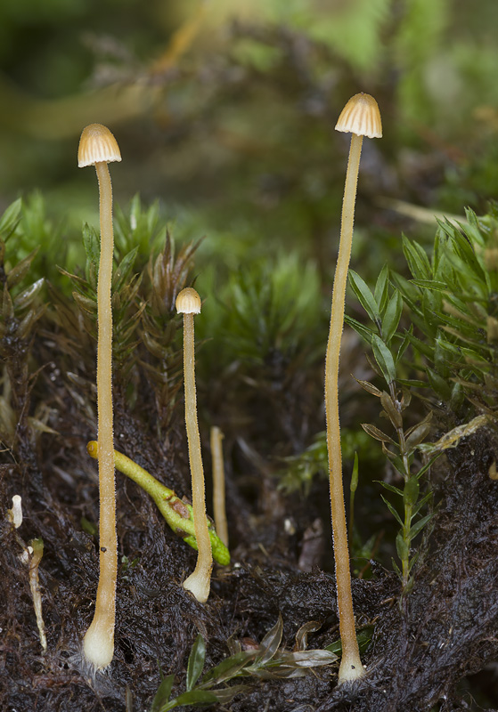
longest dimension the mushroom @ 356,125
A: 17 centimeters
B: 6 centimeters
C: 10 centimeters
D: 4 centimeters
Answer:
B: 6 centimeters
Please, the length of the curved green shoot?
A: 2 centimeters
B: 5 centimeters
Answer:
A: 2 centimeters
